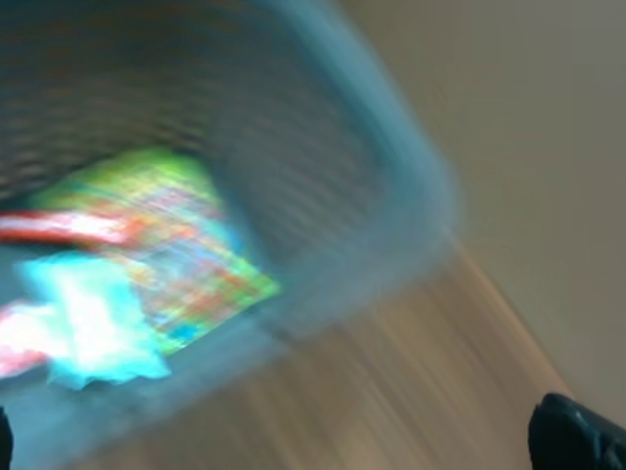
| shallower of point (138, 138) and point (86, 67) | point (86, 67) |
| depth difference (point (306, 377) farther than point (372, 242)) (centimetres) | 18 |
| Distance (point (586, 233), point (478, 355)) (centimetres) | 20 |
| closest between point (169, 225) and point (478, 355) | point (169, 225) |
